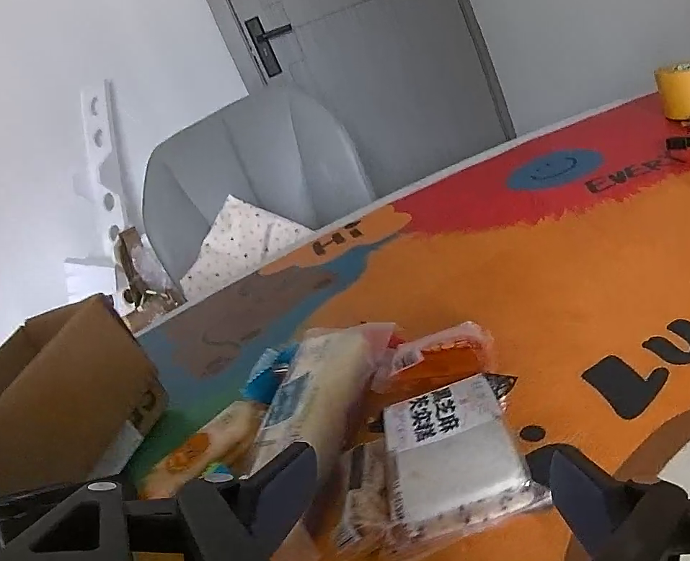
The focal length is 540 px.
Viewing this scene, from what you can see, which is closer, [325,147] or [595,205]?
[595,205]

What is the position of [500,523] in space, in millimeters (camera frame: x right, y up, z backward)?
(58, -94, -187)

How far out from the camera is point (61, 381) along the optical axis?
0.31 meters

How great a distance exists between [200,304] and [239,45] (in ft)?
5.03

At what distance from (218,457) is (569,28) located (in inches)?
56.51

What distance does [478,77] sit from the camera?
196.0 cm

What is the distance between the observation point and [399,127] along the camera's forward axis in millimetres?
2000

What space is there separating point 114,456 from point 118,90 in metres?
1.80

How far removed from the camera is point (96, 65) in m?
1.73

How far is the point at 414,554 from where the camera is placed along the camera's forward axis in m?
0.19

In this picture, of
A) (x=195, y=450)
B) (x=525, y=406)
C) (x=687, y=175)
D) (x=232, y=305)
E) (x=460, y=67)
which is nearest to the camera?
(x=525, y=406)

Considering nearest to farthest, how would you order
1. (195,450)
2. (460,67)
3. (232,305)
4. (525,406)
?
(525,406) < (195,450) < (232,305) < (460,67)

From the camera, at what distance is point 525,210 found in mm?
417

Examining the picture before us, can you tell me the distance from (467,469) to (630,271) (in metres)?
0.17

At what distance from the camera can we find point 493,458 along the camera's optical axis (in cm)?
19.0

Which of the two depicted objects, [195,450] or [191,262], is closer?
[195,450]

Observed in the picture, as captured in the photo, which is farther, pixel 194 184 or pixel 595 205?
pixel 194 184

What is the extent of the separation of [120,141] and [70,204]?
1.035ft

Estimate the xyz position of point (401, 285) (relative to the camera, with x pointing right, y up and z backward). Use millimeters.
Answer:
(42, -3, -396)

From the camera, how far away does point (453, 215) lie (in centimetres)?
46.9

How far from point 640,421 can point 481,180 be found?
1.188 ft

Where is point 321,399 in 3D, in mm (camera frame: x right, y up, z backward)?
(-12, -55, -249)

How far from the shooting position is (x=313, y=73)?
6.149 feet
